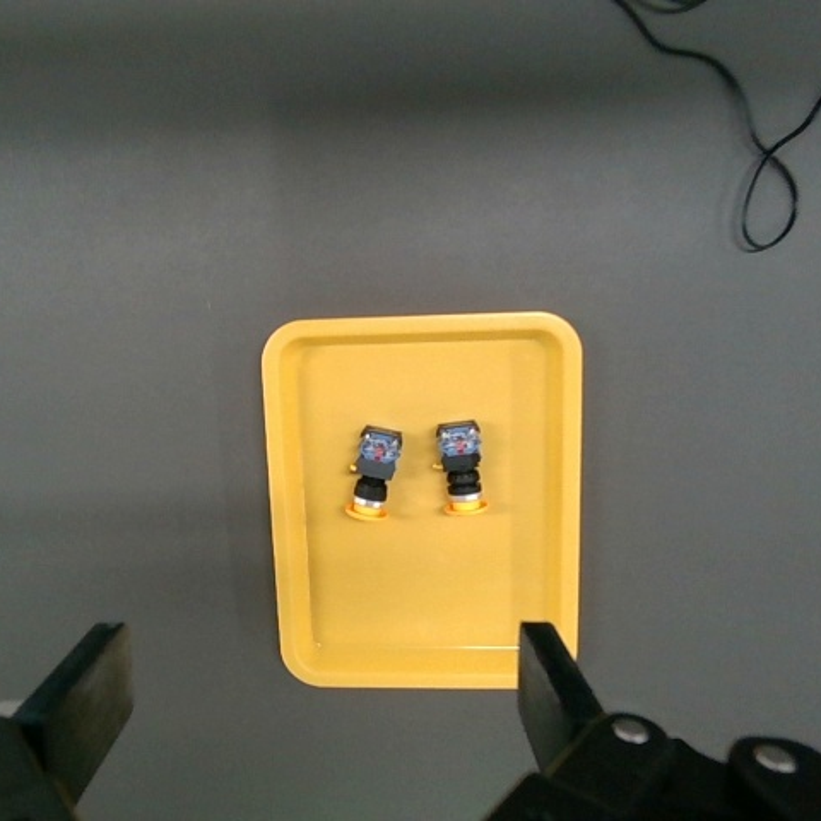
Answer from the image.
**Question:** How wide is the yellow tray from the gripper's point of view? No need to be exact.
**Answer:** 26 centimeters.

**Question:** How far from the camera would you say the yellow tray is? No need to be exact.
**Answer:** 61 centimeters.

